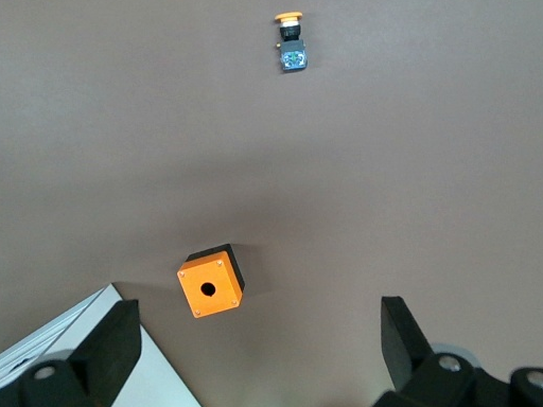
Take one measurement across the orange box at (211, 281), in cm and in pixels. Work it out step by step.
True size ≈ 8.6 cm
Endpoints: (183, 291), (240, 272)
Apparent size = √((240 - 183)² + (291 - 272)²) = 60 px
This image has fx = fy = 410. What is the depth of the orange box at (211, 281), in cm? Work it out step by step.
Distance = focal length × true size / apparent size = 410 × 8.6 / 60 = 58.8 cm
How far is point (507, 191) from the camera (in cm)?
61.0
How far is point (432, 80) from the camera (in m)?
0.588
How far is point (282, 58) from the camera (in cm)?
56.8
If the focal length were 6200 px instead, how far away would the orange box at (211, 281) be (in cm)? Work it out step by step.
Distance = focal length × true size / apparent size = 6200 × 8.6 / 60 = 888.7 cm
